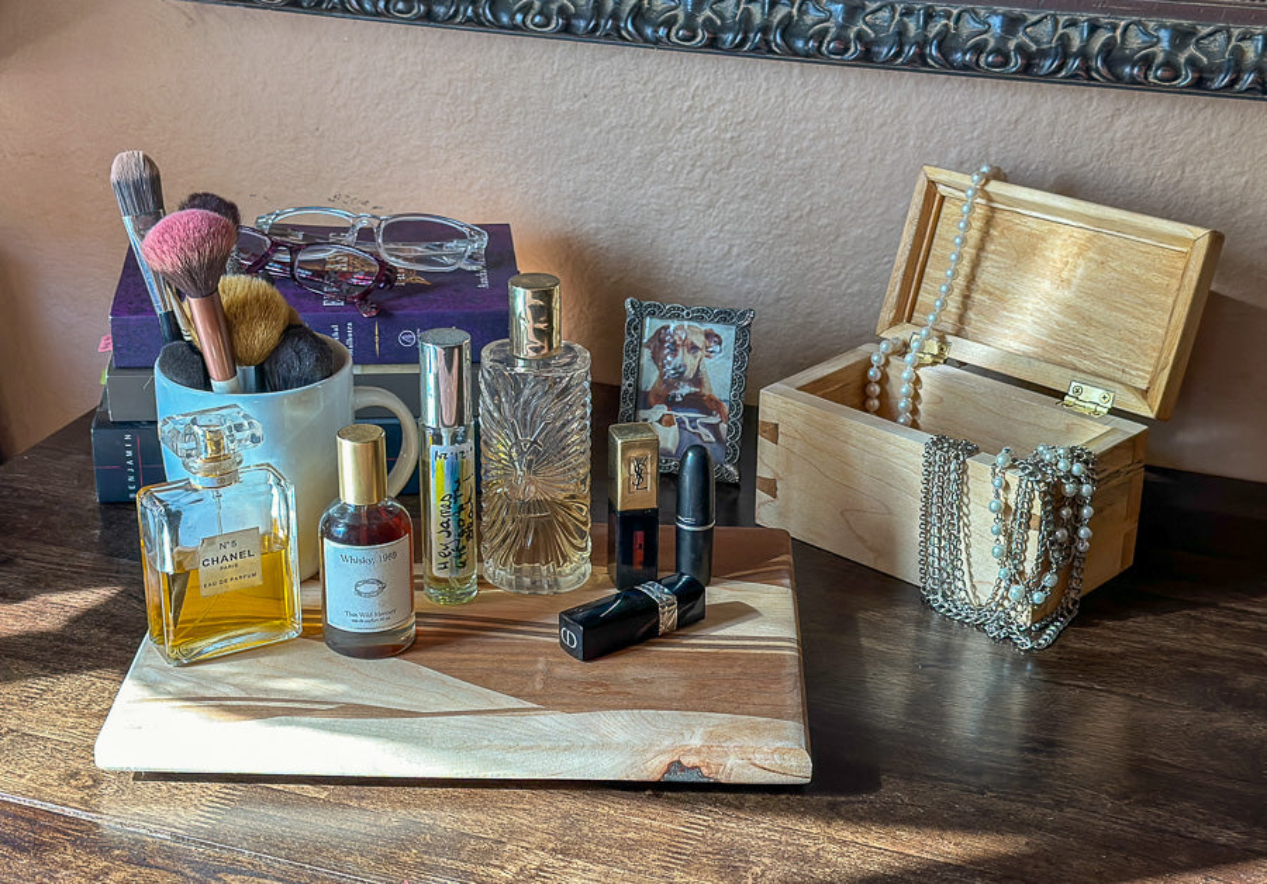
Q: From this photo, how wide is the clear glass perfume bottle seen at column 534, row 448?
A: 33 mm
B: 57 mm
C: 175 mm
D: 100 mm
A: B: 57 mm
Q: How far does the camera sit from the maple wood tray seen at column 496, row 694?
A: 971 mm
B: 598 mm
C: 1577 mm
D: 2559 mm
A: A: 971 mm
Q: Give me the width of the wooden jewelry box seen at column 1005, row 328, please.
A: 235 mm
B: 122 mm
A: A: 235 mm
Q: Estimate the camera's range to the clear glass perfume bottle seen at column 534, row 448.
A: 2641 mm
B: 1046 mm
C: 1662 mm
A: B: 1046 mm
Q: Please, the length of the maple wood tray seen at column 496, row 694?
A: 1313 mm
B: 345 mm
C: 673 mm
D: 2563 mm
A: B: 345 mm
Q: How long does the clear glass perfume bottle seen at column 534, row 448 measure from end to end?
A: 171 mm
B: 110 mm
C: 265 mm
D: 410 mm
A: A: 171 mm
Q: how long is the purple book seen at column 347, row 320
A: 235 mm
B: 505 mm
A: A: 235 mm
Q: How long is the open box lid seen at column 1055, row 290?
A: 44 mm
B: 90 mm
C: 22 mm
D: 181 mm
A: D: 181 mm
